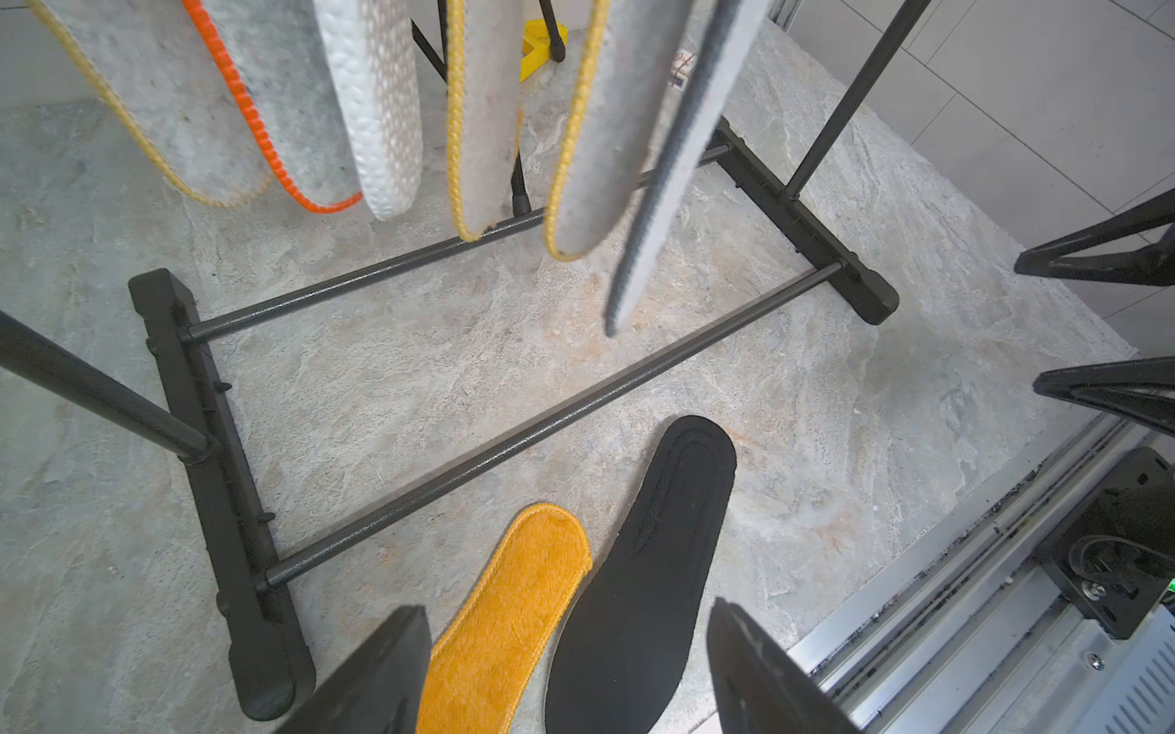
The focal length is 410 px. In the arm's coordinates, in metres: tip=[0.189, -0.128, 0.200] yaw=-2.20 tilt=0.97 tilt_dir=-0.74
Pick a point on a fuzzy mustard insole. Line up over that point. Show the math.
Fuzzy mustard insole: pixel (491, 646)
Where the gripper would land: (527, 617)
Gap right in the image ≈ -0.022 m
Gap up in the image ≈ -0.014 m
Image right, in the arm's axes = (cos(yaw), sin(yaw)) = (cos(-2.20), sin(-2.20)) = (-0.589, -0.808)
Image up, in the arm's axes = (-sin(yaw), cos(yaw)) = (0.808, -0.589)
Move = gap right × image right + gap up × image up = -0.022 × (-0.589, -0.808) + (-0.014) × (0.808, -0.589) = (0.002, 0.026) m
New position = tip + move = (0.189, -0.128) + (0.002, 0.026) = (0.191, -0.102) m
Length of the move = √(0.002² + 0.026²) = 0.026 m
Lined up before the move (within 0.02 m)? 0.026 ≥ 0.02, so no
